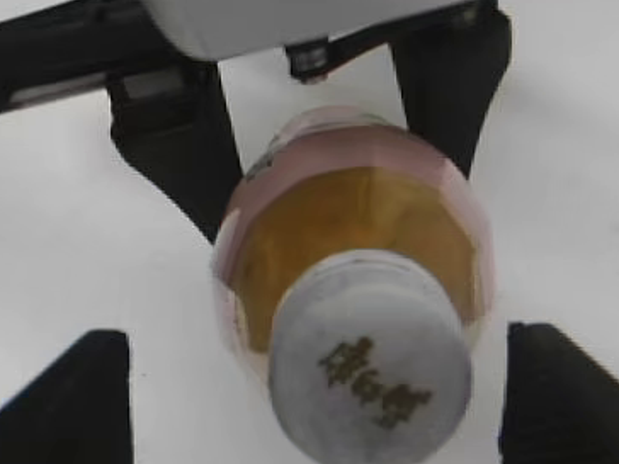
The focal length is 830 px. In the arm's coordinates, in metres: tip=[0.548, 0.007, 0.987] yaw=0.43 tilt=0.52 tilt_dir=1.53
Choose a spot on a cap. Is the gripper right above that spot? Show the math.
Cap: at (371, 367)
Going straight down, the gripper lands at: (324, 392)
Error right in the picture ≈ 0.007 m
Error up in the picture ≈ 0.003 m
Picture right, in the arm's axes = (cos(yaw), sin(yaw)) = (cos(0.43), sin(0.43)) = (0.909, 0.417)
Picture up, in the arm's axes = (-sin(yaw), cos(yaw)) = (-0.417, 0.909)
Move = error right × picture right + error up × picture up = 0.007 × (0.909, 0.417) + 0.003 × (-0.417, 0.909) = (0.005, 0.006) m
Target = tip + move = (0.548, 0.007) + (0.005, 0.006) = (0.553, 0.013) m
Distance to move = √(0.005² + 0.006²) = 0.008 m
Lined up (within 0.02 m)? 0.008 < 0.02, so yes
